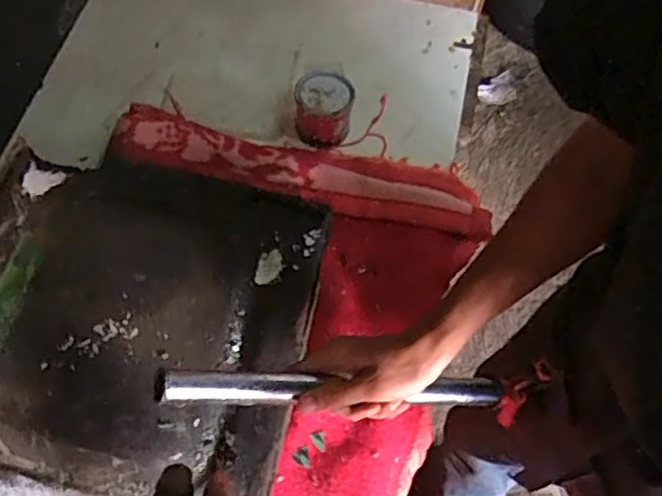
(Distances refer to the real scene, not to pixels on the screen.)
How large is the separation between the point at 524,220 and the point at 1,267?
511 millimetres

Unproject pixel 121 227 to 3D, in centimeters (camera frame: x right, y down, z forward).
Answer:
(-22.7, -2.2, 67.9)

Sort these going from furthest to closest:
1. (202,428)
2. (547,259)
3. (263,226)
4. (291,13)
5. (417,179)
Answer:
1. (291,13)
2. (417,179)
3. (263,226)
4. (202,428)
5. (547,259)

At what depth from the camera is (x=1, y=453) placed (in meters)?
0.561

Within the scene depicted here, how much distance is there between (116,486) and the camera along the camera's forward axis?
0.563m

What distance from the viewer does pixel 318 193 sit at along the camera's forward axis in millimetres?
751

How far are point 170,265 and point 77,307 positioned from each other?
102mm

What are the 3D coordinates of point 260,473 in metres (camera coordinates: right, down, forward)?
(-0.064, 0.205, 0.575)

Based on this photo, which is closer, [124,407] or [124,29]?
[124,407]

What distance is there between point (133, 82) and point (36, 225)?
10.95 inches

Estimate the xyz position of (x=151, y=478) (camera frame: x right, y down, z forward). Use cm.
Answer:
(-16.2, 20.9, 56.7)

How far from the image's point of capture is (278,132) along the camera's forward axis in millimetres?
842

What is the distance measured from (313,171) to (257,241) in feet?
0.438

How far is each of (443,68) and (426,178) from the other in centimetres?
19.7

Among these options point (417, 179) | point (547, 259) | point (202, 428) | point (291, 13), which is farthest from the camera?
point (291, 13)

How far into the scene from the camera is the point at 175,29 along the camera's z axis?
2.919 ft

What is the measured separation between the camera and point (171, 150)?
0.740 metres

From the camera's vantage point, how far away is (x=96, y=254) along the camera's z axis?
659 mm

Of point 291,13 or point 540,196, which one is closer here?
point 540,196

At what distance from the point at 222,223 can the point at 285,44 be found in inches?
13.41

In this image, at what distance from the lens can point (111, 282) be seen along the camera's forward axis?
64.3 cm

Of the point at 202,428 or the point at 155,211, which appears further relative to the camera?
the point at 155,211

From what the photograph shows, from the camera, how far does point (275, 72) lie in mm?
883
